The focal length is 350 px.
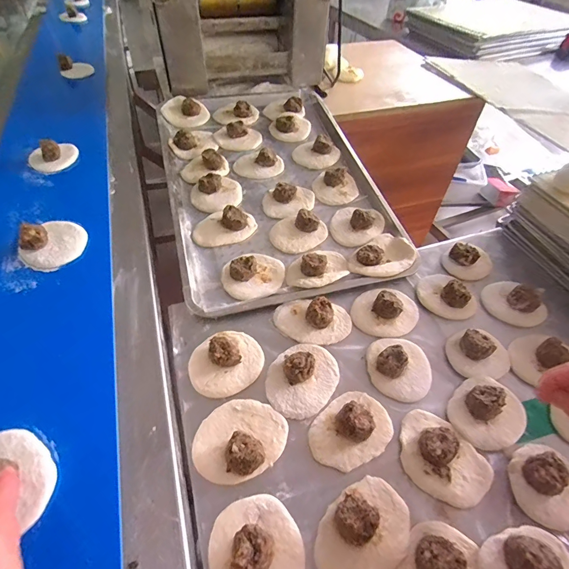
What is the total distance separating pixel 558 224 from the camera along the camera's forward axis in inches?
22.83

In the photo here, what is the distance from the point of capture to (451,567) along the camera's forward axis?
12.68 inches

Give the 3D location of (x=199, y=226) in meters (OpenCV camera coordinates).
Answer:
(-0.149, -0.102, 0.615)

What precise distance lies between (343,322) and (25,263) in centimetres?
46.8

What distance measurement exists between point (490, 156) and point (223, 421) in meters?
2.07

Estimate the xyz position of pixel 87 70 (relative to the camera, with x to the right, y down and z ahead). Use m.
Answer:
(-0.556, -0.603, 0.989)

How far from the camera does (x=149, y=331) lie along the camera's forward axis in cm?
45.8

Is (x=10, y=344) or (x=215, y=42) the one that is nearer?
(x=10, y=344)

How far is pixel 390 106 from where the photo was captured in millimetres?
918

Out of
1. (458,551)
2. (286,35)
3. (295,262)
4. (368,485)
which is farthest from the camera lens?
(286,35)

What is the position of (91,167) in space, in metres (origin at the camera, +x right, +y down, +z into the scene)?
(-0.378, -0.229, 0.687)

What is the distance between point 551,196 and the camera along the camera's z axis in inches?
23.00

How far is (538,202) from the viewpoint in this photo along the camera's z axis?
1.990 feet

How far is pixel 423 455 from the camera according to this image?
1.320 ft

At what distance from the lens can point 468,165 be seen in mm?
1655

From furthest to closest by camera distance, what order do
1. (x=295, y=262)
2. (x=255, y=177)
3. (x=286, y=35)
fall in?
1. (x=286, y=35)
2. (x=255, y=177)
3. (x=295, y=262)

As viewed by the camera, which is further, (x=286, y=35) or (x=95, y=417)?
(x=286, y=35)

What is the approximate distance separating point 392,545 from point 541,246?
54.5 centimetres

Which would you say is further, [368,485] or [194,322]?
[194,322]

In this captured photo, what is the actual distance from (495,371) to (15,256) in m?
0.71

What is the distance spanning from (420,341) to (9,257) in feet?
2.01

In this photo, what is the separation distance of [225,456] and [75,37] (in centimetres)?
152.6

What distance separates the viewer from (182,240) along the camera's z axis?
1.933 feet
